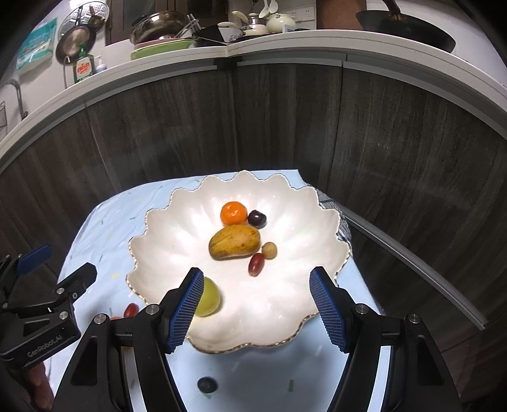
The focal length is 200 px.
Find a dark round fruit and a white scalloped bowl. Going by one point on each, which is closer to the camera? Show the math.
Dark round fruit: pixel (257, 219), depth ≈ 30.9 cm
White scalloped bowl: pixel (265, 309), depth ≈ 21.7 cm
Comparison: 21.7 < 30.9
Closer to the camera: white scalloped bowl
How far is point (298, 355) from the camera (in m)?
0.177
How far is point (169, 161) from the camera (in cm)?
54.2
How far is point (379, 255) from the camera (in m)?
0.394
